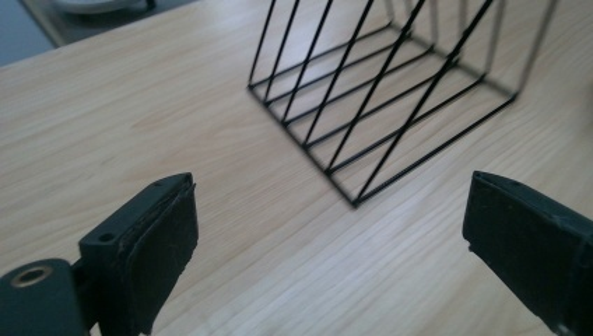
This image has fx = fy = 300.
Operator: Estimate the distance that separates the surface at (313, 311) and the surface at (481, 322). Reply in plain English.
Robot: Just about 9 cm.
Operator: What's the as-the-crow-flies distance from the surface at (168, 132) to the surface at (37, 23)? Reply in plain English.
Robot: Somewhere around 115 cm.
Operator: How far away does the surface at (313, 311) sit from the point where this was shot? Reply in plain English.
Robot: Roughly 18 cm.
Operator: How far away does the surface at (249, 161) sit from the point where this was shot? Reply in plain English.
Robot: Maybe 24 cm.
